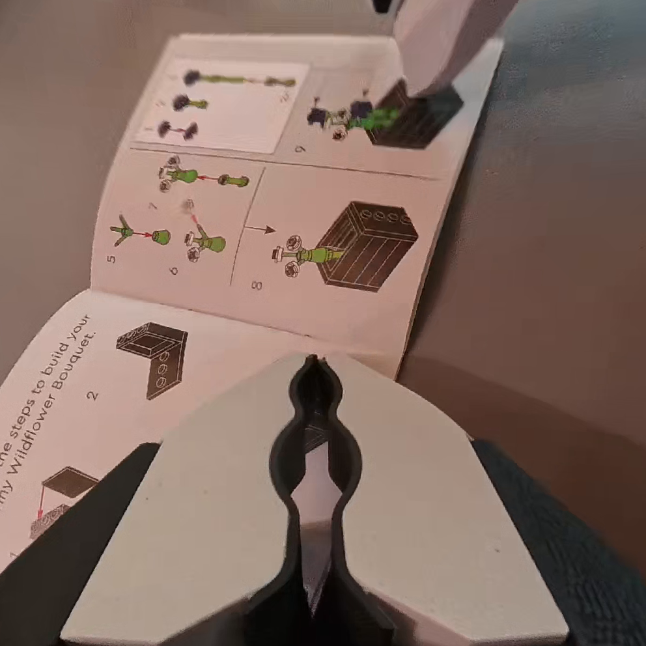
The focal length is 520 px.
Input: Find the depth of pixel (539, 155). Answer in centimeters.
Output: 15.3 cm or so.
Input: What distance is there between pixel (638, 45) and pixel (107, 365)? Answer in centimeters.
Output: Roughly 18.3 cm.
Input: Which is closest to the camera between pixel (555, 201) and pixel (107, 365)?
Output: That would be pixel (555, 201).
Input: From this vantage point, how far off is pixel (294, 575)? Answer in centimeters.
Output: Approximately 6.8 cm.
